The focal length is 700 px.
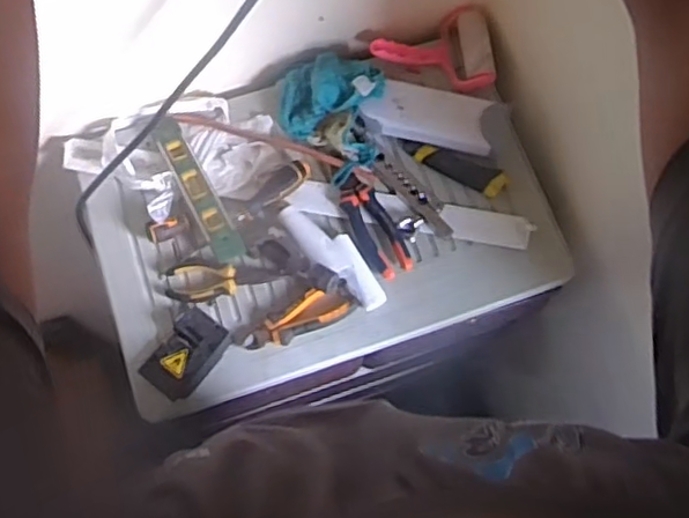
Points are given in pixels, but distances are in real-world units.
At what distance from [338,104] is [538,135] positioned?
285mm

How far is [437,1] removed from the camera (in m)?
0.992

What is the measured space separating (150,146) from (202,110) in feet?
0.280

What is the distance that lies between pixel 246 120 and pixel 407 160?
0.228 meters

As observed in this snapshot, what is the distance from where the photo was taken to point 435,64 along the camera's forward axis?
98.0 cm

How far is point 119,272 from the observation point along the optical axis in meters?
0.913

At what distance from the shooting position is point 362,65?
0.939 metres

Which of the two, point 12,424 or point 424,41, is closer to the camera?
point 12,424

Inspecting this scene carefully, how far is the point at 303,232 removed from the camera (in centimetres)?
90.0

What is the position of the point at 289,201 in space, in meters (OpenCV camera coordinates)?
(-0.073, -0.076, 0.925)

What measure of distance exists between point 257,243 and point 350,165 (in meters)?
0.162

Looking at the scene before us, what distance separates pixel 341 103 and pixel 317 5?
5.04 inches

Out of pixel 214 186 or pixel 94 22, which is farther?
pixel 214 186

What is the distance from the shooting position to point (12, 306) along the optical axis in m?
0.326

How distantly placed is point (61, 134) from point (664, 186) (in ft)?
2.793

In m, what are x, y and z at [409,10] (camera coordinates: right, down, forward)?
(0.090, -0.342, 0.966)

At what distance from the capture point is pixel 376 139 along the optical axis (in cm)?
96.0

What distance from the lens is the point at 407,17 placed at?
0.969m

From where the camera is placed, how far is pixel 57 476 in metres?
0.902

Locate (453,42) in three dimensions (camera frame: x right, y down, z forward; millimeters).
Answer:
(155, -308, 996)

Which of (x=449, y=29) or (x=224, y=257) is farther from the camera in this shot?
(x=449, y=29)
